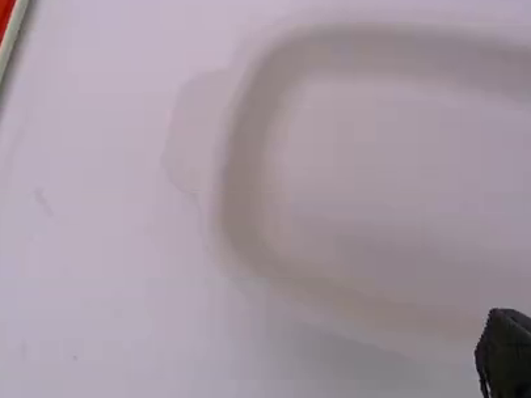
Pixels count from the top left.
Can you tell me the distance from the gripper's fingers to the empty dish near (403,189) in m? Round it. Return JSON.
Answer:
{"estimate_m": 0.18}
